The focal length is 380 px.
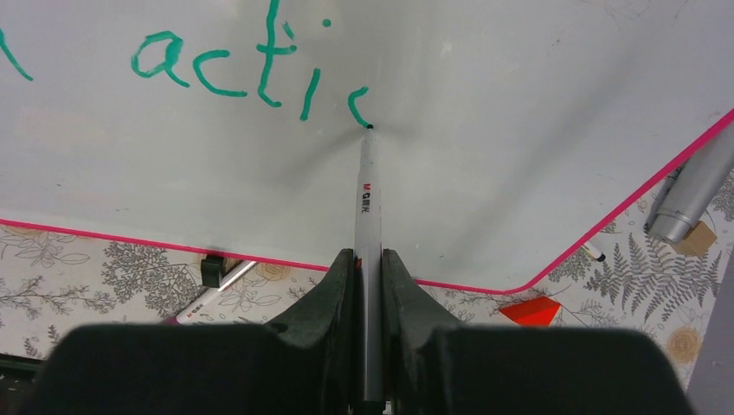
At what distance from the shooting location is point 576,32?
147 millimetres

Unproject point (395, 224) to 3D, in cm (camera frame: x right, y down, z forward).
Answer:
(1.7, 0.8, 24.8)

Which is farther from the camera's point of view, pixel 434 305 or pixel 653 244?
pixel 653 244

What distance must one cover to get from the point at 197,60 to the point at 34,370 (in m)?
0.294

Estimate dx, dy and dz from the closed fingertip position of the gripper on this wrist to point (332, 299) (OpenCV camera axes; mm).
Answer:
(-9, 4, -55)

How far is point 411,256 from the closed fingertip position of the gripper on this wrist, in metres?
0.134

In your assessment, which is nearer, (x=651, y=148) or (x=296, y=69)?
(x=296, y=69)

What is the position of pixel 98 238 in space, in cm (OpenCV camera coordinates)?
(-19.8, 1.9, 26.9)

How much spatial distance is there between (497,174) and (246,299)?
0.223 metres

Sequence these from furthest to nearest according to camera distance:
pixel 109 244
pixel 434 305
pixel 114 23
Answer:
pixel 109 244, pixel 114 23, pixel 434 305

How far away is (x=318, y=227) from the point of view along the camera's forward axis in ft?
0.834

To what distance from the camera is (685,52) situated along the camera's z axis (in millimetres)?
153

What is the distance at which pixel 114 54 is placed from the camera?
6.34 inches

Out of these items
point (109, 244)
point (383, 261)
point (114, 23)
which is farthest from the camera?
point (109, 244)

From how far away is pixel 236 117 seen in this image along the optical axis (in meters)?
0.184

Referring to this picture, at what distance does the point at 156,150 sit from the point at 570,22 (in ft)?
0.681

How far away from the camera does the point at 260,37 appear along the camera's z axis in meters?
0.153

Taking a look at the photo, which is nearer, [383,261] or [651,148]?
[383,261]

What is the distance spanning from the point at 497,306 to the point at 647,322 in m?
0.168

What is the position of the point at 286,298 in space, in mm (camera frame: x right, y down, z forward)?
(-71, 74, 316)

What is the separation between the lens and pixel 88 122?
7.49 inches

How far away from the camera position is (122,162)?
0.694 feet

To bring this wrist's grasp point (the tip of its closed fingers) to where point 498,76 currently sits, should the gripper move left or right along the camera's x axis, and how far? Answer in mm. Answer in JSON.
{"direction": "right", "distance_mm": 56}

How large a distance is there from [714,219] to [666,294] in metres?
0.091

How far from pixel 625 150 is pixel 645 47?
0.195ft

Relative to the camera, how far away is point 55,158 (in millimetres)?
211

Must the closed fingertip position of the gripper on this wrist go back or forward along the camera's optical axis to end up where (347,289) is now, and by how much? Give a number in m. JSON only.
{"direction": "back", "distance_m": 0.046}
